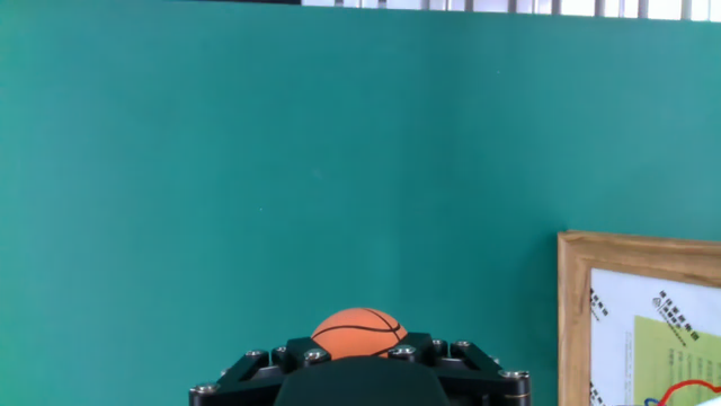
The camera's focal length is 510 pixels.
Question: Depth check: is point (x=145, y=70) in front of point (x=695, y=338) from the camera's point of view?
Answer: no

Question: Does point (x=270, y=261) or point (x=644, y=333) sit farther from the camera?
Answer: point (x=270, y=261)

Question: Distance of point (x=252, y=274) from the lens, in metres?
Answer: 0.486 m

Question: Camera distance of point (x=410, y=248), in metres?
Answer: 0.482 m

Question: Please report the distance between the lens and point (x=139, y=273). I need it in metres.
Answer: 0.487 m

